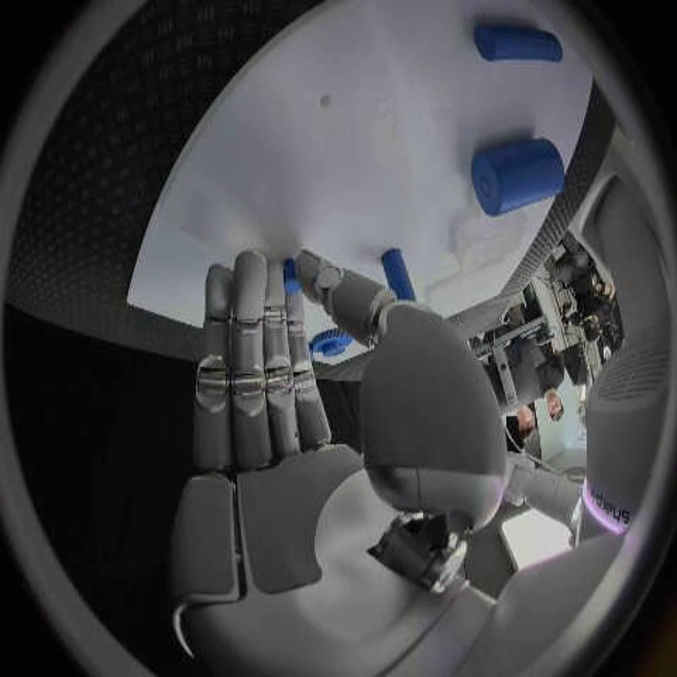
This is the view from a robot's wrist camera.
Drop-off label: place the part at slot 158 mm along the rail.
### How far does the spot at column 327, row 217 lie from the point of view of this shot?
approximately 3.8 in

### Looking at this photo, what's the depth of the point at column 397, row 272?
approximately 4.7 in

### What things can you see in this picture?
I can see a grey robot hand, a white tabletop, several blue objects, part of a light-coloured robot arm, and some people in the background.

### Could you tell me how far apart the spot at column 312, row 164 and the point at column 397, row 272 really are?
approximately 3.0 in

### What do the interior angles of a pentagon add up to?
The interior angles of a pentagon add up to 540 degrees.

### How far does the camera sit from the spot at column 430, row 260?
approximately 6.2 in

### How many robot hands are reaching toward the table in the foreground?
There is one robot hand in the foreground.

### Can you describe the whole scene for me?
A jointed grey robot hand is held out at the edge of a pale work surface with blue pieces on it, seen through a round wide-angle lens. The area around the surface is dark and textured, and a busy room shows on the right side.

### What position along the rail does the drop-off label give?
The label gives 158 mm along the rail.

